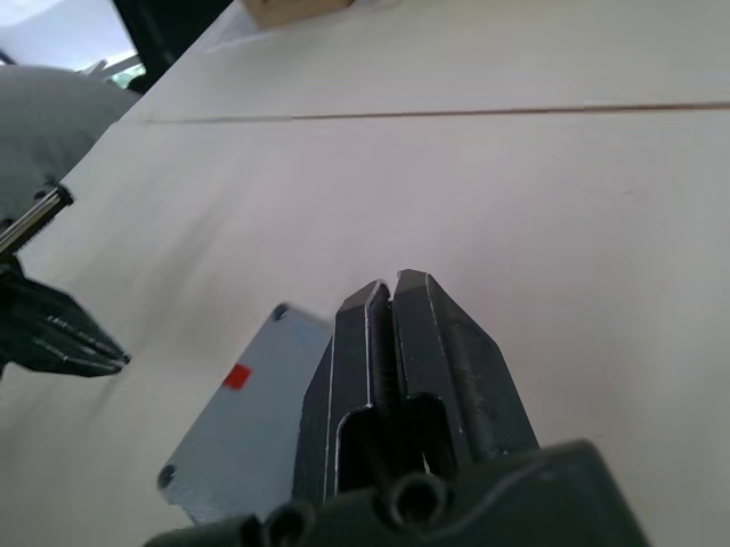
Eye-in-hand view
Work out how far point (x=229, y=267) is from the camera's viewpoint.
The depth is 26.0 cm.
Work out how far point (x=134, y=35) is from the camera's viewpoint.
The depth is 82.6 cm.
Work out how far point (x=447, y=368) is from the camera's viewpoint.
The depth is 6.3 cm.
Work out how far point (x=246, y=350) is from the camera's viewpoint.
The depth is 14.2 cm.
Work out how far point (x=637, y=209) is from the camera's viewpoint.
The depth is 20.1 cm.
